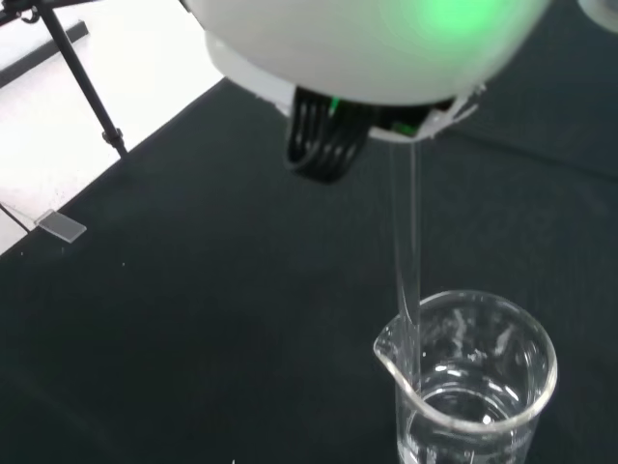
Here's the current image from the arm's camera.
(1) Estimate how far from the lens the rod located at (x=407, y=251) is.
[a] 8 inches [b] 16 inches [c] 11 inches [d] 5 inches
Solution: b
(2) Between the rod located at (x=407, y=251) and the point at (x=44, y=32), how far is it?
[a] 81 inches [b] 53 inches
Solution: a
(3) What is the depth value of the point at (x=329, y=309)?
[a] 3 inches [b] 15 inches [c] 7 inches
Solution: b
(4) Find the real distance, not the image one, between the point at (x=329, y=309) and the point at (x=366, y=151).
[a] 4 inches [b] 6 inches
Solution: b
(5) I'd like to know which is nearer the camera: the point at (x=20, y=40) or the point at (x=368, y=350).
[a] the point at (x=368, y=350) [b] the point at (x=20, y=40)
Solution: a
(6) distance from the point at (x=20, y=40) to the point at (x=368, y=350)?
[a] 42 inches [b] 81 inches
Solution: b
